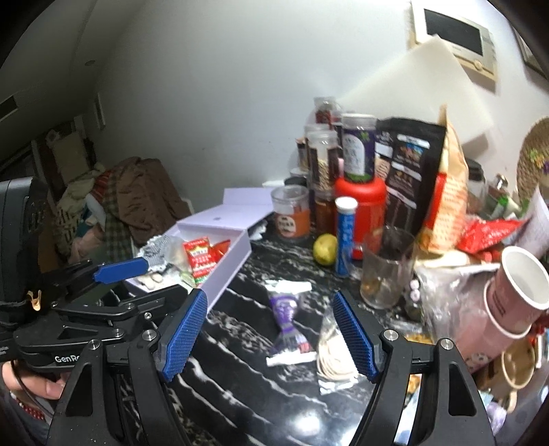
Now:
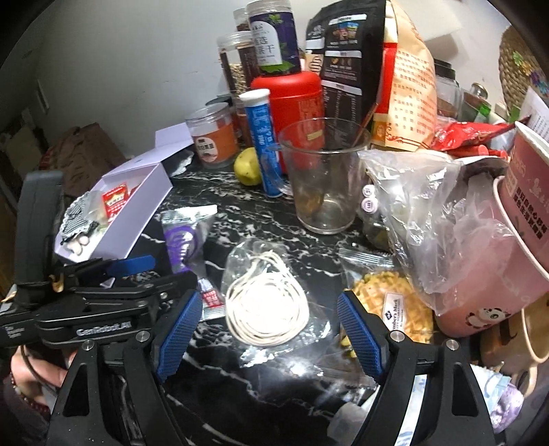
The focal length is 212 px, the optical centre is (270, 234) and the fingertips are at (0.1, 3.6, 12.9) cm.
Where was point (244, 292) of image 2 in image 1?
[330, 345]
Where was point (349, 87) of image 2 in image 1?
[407, 200]
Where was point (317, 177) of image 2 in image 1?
[384, 273]
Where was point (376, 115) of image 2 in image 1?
[424, 229]
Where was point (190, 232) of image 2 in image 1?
[294, 301]
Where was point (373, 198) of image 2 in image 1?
[417, 290]
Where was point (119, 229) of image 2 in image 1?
[213, 282]
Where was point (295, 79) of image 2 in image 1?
[371, 189]
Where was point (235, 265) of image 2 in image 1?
[325, 328]
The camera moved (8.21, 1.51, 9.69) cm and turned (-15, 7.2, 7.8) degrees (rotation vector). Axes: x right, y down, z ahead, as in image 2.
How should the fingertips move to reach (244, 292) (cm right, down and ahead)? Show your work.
In image 1: (330, 345)
Lens distortion: too large to triangulate
Depth ≈ 18.0 cm
Right of the camera ≈ -2.3 cm
Down from the camera ≈ 5.1 cm
Offset = (right, down, depth) - fingertips = (-2.3, 5.1, 18.0) - (0.1, 3.6, 12.9) = (-2.4, 1.5, 5.1) cm
Between the fingers? no
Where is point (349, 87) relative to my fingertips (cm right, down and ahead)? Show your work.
In image 1: (407, 200)
Lens distortion: too large to triangulate
Depth ≈ 20.1 cm
Right of the camera ≈ 9.6 cm
Down from the camera ≈ -18.1 cm
Offset = (right, down, depth) - fingertips = (9.6, -18.1, 20.1) - (0.1, 3.6, 12.9) = (9.5, -21.7, 7.2) cm
Between the fingers? no
